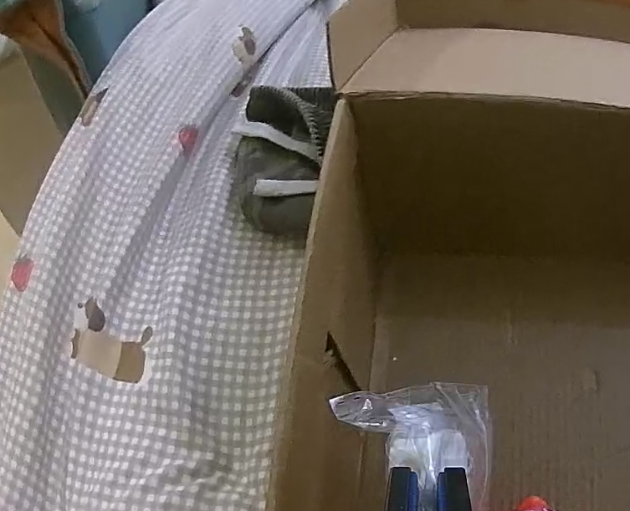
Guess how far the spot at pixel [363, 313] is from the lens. 21.8 cm
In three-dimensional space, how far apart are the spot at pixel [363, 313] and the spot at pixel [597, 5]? 25.8 cm
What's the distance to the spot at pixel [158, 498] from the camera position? 22.2 cm
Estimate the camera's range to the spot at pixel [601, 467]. 18.2 cm
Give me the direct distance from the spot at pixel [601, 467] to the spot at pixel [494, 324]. 8.4 cm
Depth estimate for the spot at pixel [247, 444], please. 24.1 cm
